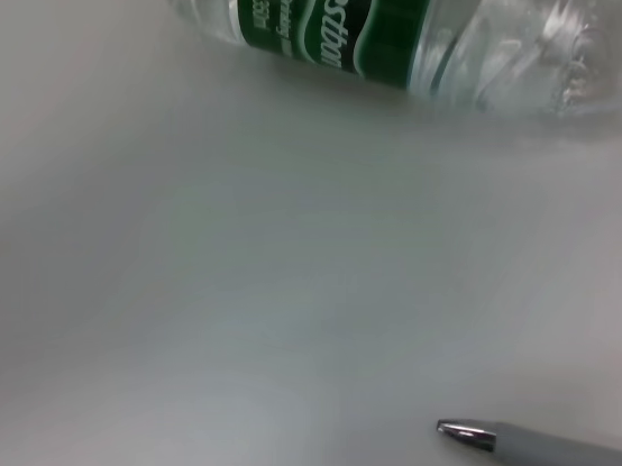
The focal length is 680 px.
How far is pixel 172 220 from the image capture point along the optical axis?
23.0 centimetres

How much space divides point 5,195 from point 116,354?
7.0cm

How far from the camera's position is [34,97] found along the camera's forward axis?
247 mm

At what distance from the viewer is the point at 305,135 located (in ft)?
0.77

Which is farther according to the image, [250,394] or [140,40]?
[140,40]

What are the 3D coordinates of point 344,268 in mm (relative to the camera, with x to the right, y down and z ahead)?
(11, 12, 221)

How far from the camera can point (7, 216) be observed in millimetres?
236

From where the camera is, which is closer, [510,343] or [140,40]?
[510,343]

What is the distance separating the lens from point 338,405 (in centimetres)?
21.0

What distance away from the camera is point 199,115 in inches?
9.45

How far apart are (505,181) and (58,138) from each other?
15.5cm

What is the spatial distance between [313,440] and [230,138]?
0.10 m

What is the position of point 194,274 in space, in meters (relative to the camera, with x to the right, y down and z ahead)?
(-0.039, 0.014, 0.225)

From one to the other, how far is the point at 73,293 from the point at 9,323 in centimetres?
2.3

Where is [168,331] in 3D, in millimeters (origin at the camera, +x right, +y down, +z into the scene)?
(-46, 32, 221)

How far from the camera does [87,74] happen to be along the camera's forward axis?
248 mm

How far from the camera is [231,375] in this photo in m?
0.21

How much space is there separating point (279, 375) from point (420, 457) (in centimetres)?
4.9

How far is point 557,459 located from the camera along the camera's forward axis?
0.631ft

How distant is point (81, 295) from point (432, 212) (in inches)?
4.71

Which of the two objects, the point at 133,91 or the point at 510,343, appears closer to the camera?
the point at 510,343
